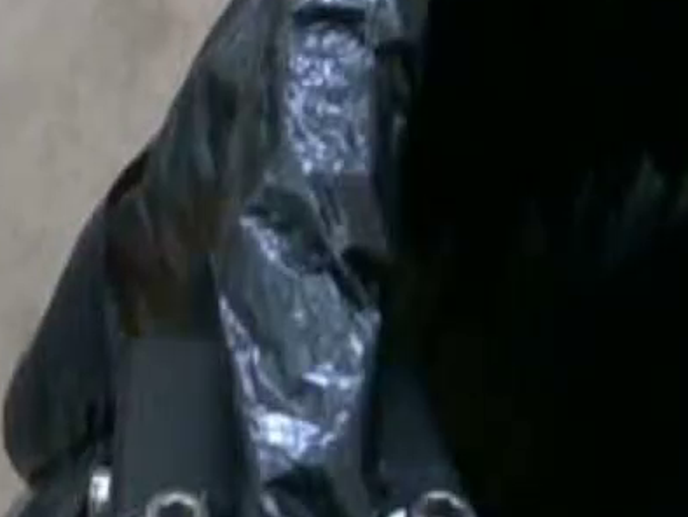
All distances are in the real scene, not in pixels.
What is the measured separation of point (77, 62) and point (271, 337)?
0.60 metres

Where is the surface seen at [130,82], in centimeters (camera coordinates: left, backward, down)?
(16.8, -65.8, -10.4)

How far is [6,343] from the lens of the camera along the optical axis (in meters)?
0.52

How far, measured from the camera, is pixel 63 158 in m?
0.61

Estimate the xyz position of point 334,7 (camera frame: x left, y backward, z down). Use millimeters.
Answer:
(2, -129, -28)

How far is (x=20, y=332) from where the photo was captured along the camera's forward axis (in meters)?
0.53

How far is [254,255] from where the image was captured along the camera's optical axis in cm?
11.1

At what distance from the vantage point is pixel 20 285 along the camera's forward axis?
1.797ft

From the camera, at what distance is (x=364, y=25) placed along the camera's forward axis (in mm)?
129

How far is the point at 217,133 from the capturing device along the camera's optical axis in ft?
0.42

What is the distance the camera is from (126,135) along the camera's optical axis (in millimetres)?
624

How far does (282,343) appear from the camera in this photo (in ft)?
0.35

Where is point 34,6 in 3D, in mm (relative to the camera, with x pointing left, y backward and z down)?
(254, -677, -158)
